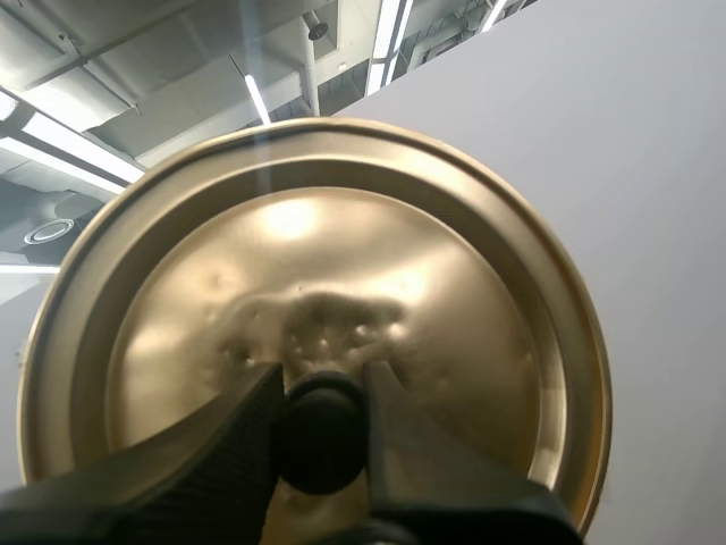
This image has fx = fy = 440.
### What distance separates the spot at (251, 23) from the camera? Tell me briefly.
Close to 267 cm.

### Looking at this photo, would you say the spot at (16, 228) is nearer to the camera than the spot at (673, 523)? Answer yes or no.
No

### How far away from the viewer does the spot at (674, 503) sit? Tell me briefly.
About 44 cm from the camera.

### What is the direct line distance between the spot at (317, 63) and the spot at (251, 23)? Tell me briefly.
Close to 78 cm.

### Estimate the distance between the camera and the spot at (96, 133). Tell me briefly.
I'd say 289 cm.

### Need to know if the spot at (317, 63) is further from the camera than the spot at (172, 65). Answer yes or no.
Yes

